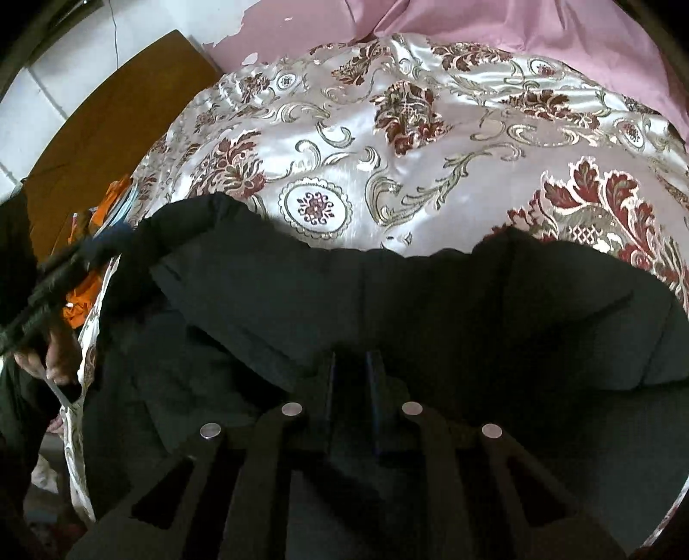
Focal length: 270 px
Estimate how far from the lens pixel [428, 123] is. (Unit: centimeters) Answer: 26.6 centimeters or so.
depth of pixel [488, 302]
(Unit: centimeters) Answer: It's 11.4 centimeters away.
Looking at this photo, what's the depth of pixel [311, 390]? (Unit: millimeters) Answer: Somewhere near 91 millimeters.
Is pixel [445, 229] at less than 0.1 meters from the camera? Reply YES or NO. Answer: NO.
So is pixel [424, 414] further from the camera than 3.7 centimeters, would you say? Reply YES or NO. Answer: YES.
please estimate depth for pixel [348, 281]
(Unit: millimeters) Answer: I'd estimate 158 millimeters.
